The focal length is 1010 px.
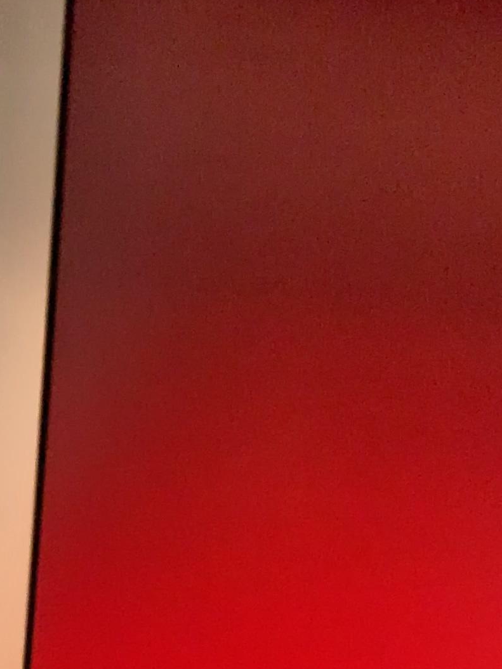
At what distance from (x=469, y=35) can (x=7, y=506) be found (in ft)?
1.58

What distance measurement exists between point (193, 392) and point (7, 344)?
136mm

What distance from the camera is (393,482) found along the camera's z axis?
29.3 inches

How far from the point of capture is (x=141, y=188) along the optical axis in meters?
0.74

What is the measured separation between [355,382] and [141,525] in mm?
188

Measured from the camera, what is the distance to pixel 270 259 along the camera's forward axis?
0.74 m

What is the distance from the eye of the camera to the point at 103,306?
0.73 meters

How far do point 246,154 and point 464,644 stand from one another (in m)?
0.40

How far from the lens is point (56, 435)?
2.35 ft

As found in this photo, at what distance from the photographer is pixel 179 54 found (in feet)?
2.44

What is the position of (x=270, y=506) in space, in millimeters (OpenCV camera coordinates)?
(14, 126, 731)

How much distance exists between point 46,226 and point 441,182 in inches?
11.4

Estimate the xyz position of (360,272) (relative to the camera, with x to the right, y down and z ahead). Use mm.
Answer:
(80, -44, 751)

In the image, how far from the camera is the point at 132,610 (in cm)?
71

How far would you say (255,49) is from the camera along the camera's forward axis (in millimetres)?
750

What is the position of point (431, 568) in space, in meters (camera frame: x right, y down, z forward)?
(0.13, 0.17, 0.74)

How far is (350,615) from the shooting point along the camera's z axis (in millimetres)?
732
